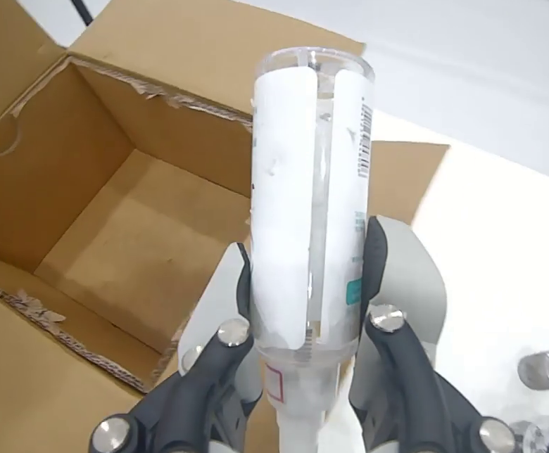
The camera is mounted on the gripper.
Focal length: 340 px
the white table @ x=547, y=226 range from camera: 38.3 cm
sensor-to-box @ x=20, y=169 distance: 40.9 cm
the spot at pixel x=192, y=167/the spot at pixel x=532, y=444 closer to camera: the spot at pixel x=532, y=444
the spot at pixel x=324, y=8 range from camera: 159.6 cm
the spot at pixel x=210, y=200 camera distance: 47.2 cm
